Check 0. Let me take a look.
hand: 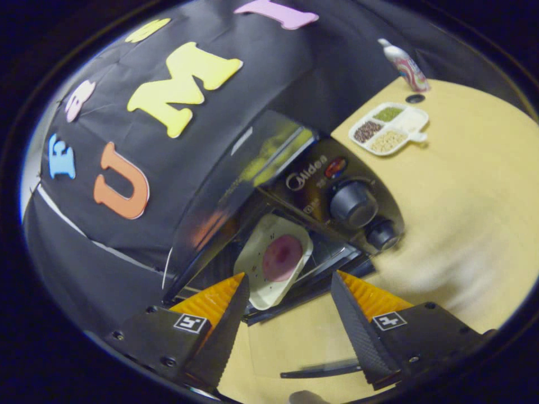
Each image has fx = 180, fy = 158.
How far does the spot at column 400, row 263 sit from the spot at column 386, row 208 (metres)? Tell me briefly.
I get 0.105m.

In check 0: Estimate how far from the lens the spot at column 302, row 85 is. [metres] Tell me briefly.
Close to 0.441m.

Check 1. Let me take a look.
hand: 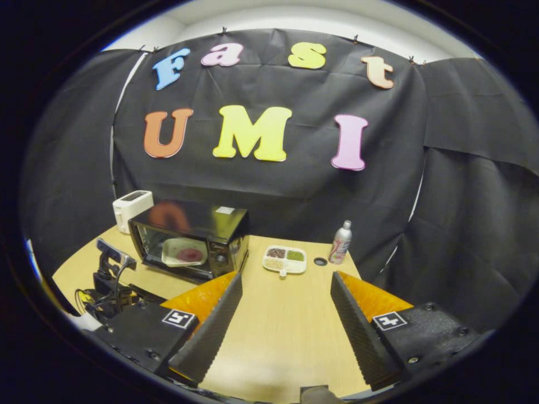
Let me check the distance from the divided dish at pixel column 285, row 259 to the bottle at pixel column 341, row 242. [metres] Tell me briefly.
Close to 0.226m.

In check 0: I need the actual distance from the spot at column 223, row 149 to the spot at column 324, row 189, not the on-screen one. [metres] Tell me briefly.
My estimate is 0.556m.

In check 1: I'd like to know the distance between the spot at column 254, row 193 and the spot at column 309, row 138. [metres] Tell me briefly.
I get 0.378m.

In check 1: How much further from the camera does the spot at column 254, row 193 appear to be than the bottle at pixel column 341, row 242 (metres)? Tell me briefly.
The gap is 0.200m.

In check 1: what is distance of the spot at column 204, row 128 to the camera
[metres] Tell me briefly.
It's roughly 0.757m from the lens.

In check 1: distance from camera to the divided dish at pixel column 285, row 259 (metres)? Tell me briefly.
About 0.645m.

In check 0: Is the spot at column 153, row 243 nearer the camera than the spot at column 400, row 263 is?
no

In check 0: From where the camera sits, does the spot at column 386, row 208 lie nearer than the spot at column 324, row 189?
no

